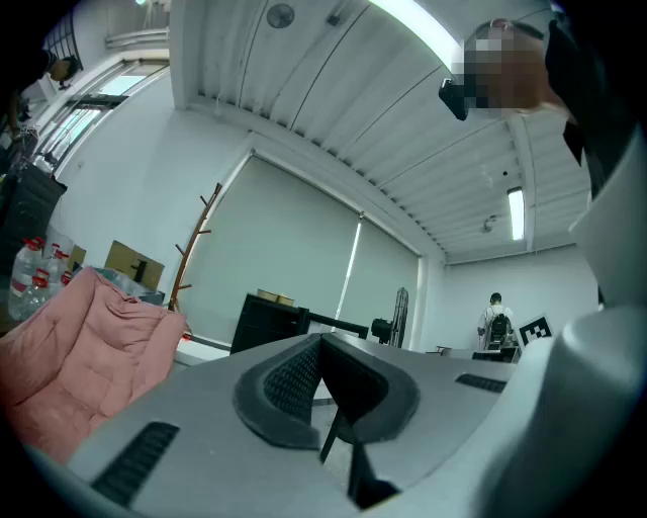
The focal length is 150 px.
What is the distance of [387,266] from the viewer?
7.518 ft

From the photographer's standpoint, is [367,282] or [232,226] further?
[367,282]

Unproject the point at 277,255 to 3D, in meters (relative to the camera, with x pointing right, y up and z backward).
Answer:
(-0.442, 0.037, -1.552)

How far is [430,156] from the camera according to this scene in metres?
1.310

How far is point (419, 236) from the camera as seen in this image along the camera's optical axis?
248.3 cm

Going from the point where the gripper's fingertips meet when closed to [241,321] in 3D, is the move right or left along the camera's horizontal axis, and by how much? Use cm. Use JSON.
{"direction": "left", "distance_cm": 43.4}

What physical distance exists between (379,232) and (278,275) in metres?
1.688

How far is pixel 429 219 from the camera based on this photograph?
2228 millimetres

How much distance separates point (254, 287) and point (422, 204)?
256.0cm

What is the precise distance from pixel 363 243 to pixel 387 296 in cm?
92.5

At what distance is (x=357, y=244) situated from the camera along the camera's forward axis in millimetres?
2061

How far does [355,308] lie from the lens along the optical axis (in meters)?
1.918

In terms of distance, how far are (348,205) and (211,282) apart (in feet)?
6.217

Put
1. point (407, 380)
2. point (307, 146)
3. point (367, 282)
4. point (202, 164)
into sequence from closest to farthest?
point (407, 380) < point (202, 164) < point (307, 146) < point (367, 282)

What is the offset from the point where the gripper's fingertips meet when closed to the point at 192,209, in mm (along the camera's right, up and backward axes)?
(-1096, 474, -935)

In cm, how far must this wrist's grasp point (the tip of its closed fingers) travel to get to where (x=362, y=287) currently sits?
201.3

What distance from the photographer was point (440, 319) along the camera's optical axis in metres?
2.570

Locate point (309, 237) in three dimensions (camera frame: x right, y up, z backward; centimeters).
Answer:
(-11.7, 25.3, -175.0)

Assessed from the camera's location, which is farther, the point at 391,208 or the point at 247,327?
the point at 391,208

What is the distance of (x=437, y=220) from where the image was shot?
85.82 inches

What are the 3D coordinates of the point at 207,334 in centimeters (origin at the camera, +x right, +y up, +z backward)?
(-103.8, -69.9, -113.8)

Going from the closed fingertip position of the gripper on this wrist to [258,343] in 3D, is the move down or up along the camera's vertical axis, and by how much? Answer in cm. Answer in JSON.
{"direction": "down", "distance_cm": 43.4}

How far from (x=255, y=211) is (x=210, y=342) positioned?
4.484 feet

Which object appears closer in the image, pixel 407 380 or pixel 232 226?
pixel 407 380

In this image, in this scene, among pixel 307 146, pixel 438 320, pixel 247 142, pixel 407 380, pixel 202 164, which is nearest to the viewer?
pixel 407 380

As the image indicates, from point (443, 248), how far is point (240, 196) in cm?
384.2

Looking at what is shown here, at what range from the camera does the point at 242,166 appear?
1.465 metres
